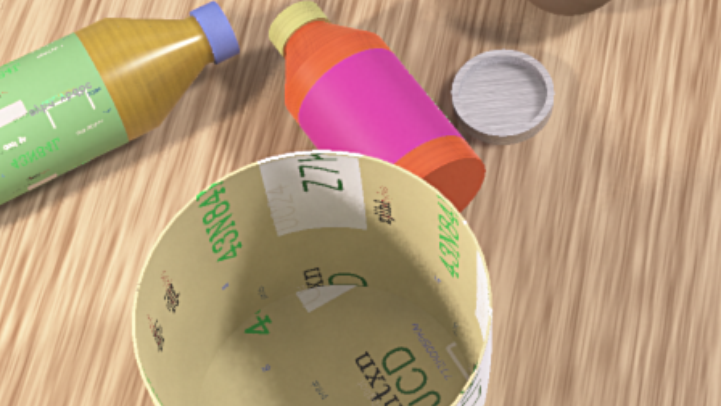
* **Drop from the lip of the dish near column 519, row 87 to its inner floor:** 0.7 cm
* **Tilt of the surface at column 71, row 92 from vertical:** 62°
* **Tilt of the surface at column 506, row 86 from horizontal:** 0°
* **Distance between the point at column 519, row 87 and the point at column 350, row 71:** 10.3 cm
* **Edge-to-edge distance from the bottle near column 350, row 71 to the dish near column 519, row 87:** 1.8 cm
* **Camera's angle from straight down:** 29°
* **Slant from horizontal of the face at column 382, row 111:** 3°
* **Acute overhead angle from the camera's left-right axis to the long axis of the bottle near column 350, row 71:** 57°
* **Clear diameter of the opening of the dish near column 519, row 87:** 4.5 cm
